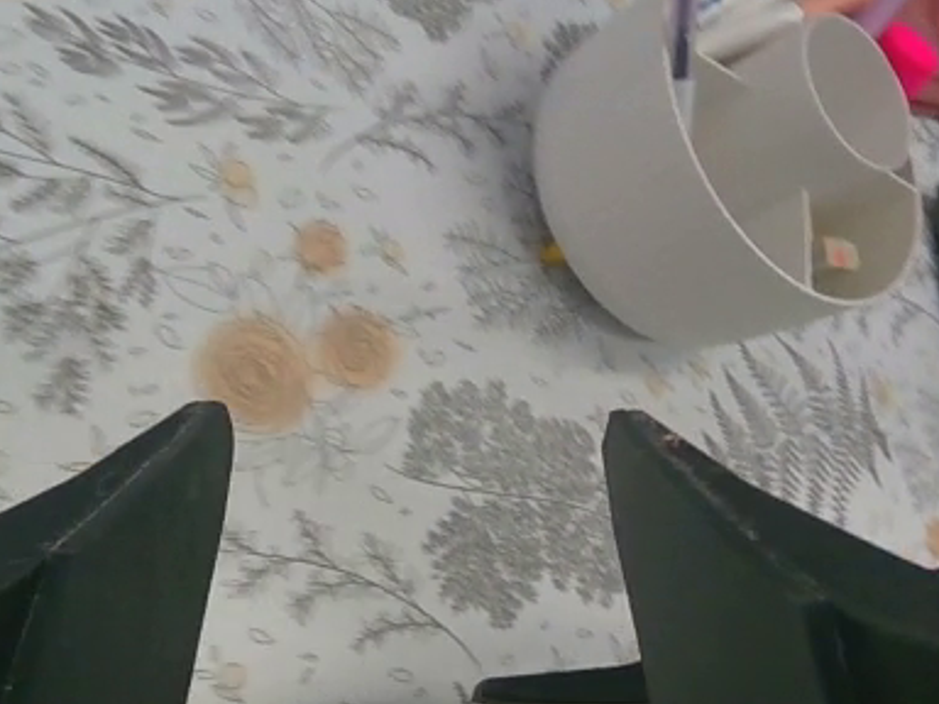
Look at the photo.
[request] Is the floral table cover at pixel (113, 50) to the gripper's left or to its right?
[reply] left
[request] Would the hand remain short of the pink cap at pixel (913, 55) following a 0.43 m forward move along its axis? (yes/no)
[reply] no
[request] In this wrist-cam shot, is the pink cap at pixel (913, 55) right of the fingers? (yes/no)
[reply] yes
